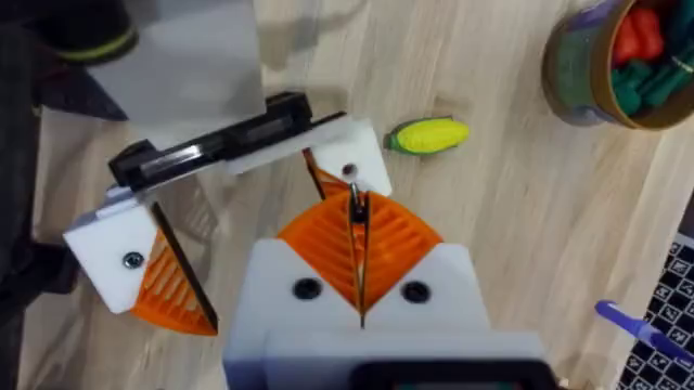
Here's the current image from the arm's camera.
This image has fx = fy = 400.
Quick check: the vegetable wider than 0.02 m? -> Yes.
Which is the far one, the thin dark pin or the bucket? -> The bucket.
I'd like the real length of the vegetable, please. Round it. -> Approximately 0.09 m.
